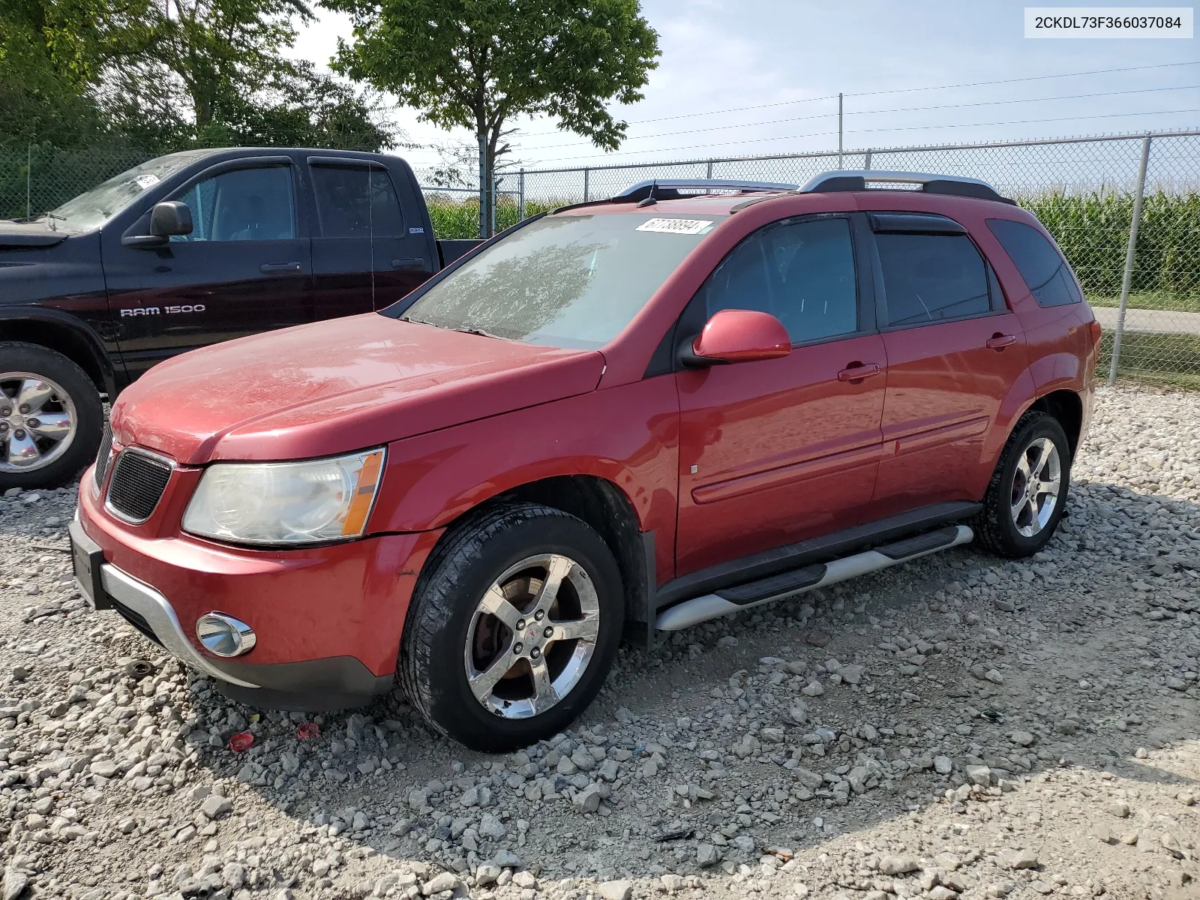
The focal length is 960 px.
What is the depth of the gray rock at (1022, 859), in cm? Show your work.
Edges: (1001, 859), (1038, 858)
Real span ≈ 10.4 cm
Apparent span = √((1038 − 1001)² + (859 − 858)²) = 37 px
Distance = focal length × real span / apparent span = 960 × 10.4 / 37 = 269.8 cm
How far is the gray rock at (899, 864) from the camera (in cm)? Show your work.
Edges: (878, 866), (918, 863)
Real span ≈ 11.2 cm
Apparent span = √((918 − 878)² + (866 − 863)²) = 40 px
Distance = focal length × real span / apparent span = 960 × 11.2 / 40 = 268.8 cm
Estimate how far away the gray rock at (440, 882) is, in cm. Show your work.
Edges: (421, 890), (458, 880)
Real span ≈ 10.1 cm
Apparent span = √((458 − 421)² + (890 − 880)²) = 38 px
Distance = focal length × real span / apparent span = 960 × 10.1 / 38 = 255.2 cm
